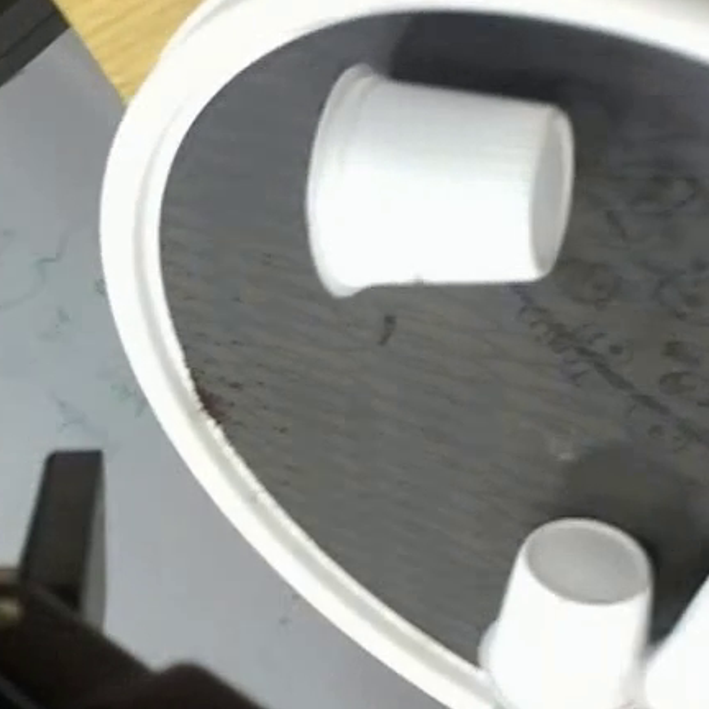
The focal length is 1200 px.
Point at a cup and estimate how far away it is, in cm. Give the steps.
Pixel: (575, 631)
Opposite edges: (494, 618), (648, 640)
Span in pixels = √((648 - 494)² + (640 - 618)²) = 156 px
Physical span ≈ 4.3 cm
Distance = focal length × physical span / span in pixels = 1200 × 4.3 / 156 = 33.1 cm
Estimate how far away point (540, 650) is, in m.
0.343
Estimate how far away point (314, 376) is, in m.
0.381
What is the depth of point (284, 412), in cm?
40.4
